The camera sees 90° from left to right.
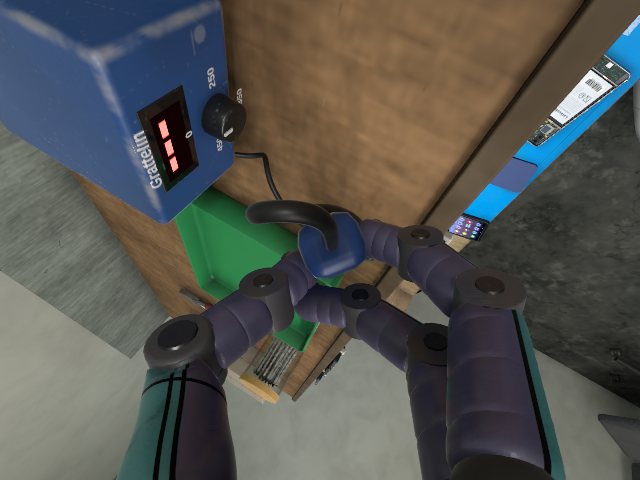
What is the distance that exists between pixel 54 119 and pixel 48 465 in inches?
51.93

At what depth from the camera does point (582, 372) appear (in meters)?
2.26

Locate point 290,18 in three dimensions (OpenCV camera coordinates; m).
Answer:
(-0.015, -0.111, 0.162)

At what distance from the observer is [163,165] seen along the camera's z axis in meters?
0.18

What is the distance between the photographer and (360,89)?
170 mm

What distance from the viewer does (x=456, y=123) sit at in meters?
0.16

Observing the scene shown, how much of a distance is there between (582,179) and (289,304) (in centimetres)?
173.6

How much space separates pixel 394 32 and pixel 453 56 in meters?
0.03

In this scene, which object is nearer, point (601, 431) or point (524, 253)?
point (524, 253)

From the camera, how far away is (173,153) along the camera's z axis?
182mm

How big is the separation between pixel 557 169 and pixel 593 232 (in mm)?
389

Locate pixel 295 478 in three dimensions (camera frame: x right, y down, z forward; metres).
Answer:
(-0.129, 1.259, 1.704)

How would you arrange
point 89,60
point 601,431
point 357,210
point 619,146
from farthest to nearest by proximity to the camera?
point 601,431, point 619,146, point 357,210, point 89,60

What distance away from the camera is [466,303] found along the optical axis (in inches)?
2.20

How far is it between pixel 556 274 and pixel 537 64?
207.5 centimetres

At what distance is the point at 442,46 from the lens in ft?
0.45

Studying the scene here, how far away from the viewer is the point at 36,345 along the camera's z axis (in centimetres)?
70.9

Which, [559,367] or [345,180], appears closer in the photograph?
[345,180]

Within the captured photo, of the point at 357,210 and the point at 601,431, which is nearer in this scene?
the point at 357,210

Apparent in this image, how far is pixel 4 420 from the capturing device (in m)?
0.74

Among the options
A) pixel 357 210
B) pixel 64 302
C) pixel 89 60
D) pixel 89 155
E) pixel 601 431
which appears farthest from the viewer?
pixel 601 431

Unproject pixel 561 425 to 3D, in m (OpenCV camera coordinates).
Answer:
(1.551, 1.192, 2.074)
